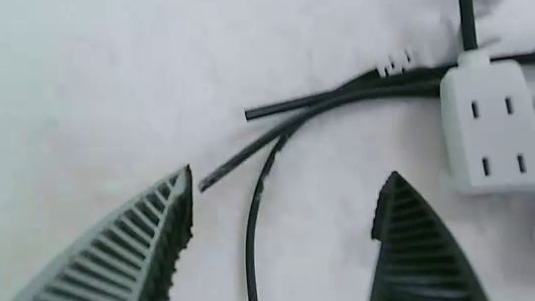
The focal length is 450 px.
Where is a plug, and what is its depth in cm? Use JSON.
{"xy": [487, 113], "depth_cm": 16.6}
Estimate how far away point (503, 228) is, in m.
0.168
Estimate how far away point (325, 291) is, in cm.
17.4
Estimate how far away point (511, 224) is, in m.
0.168
